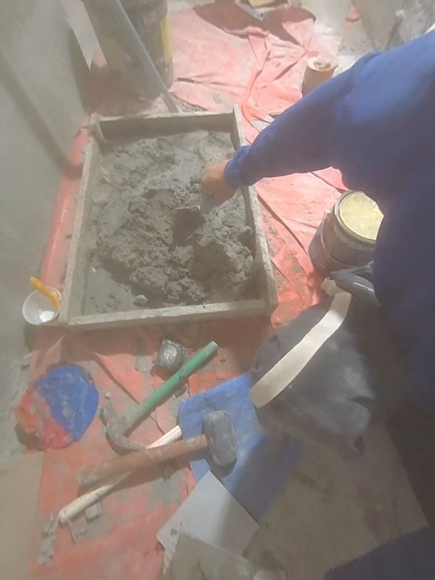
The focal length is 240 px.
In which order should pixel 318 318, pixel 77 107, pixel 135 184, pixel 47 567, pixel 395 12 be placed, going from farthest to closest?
pixel 395 12
pixel 77 107
pixel 135 184
pixel 47 567
pixel 318 318

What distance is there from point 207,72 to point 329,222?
100.7 centimetres

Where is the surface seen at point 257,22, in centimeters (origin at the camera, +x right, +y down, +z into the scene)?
(18.9, -127.5, 113.9)

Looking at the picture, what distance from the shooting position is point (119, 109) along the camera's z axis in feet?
3.358

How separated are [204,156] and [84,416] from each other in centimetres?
87.9

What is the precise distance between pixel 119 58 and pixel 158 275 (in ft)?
2.842

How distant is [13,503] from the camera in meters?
0.471

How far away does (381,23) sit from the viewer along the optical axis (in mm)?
1103

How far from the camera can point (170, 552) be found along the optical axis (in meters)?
0.307

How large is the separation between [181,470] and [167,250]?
21.72 inches

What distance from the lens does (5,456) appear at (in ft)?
1.766

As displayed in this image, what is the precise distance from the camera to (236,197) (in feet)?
2.425

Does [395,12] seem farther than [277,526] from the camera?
Yes

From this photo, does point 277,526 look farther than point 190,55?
No

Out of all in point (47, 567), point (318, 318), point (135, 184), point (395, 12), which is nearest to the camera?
point (318, 318)

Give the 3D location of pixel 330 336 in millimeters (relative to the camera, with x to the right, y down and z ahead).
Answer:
(110, 46, 234)

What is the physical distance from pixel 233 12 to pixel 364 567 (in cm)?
191.8

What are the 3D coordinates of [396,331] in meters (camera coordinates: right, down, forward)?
(0.205, 0.048, 0.273)

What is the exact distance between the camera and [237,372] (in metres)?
0.614

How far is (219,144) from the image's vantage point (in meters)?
0.873

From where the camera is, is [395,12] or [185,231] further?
[395,12]

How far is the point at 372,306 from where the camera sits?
29.9 centimetres

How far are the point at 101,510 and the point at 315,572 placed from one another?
45.9cm
